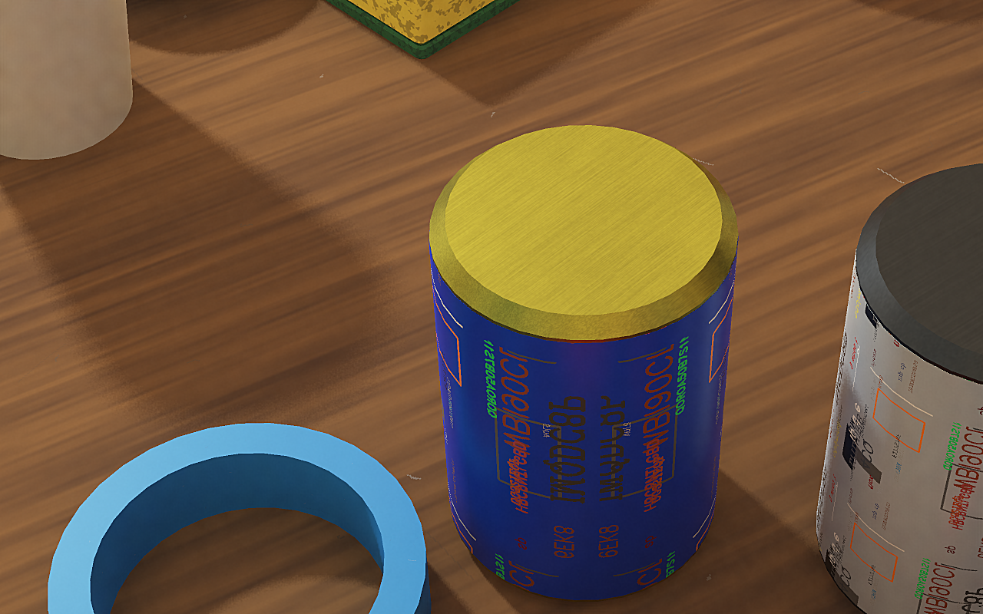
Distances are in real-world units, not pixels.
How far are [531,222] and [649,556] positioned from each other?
0.101m

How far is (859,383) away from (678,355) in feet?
0.149

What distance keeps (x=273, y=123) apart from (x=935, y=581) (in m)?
0.289

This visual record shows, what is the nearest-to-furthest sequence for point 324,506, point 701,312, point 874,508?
point 701,312
point 874,508
point 324,506

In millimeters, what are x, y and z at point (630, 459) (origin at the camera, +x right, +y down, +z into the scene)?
(34, 37, 456)

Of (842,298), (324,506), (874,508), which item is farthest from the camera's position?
(842,298)

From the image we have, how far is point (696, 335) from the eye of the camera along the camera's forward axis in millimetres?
437

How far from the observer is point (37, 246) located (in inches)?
23.80

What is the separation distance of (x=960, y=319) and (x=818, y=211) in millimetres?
189

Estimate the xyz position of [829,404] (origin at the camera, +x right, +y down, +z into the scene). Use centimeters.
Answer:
(9.9, 2.9, 54.7)

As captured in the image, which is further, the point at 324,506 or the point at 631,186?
the point at 324,506

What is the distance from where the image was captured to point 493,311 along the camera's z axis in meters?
0.429

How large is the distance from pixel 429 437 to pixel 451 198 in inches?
4.41

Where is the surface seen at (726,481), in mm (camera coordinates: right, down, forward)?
(66, 49, 529)

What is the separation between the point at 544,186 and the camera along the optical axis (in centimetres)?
45.4

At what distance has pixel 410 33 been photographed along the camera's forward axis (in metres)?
0.658

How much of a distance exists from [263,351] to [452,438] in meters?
0.107

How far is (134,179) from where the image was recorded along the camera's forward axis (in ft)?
2.052

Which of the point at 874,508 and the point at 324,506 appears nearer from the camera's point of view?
the point at 874,508

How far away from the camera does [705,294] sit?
16.99 inches

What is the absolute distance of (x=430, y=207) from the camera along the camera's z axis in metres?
0.611

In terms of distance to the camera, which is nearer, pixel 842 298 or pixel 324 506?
pixel 324 506

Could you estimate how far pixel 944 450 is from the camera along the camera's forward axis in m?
0.432
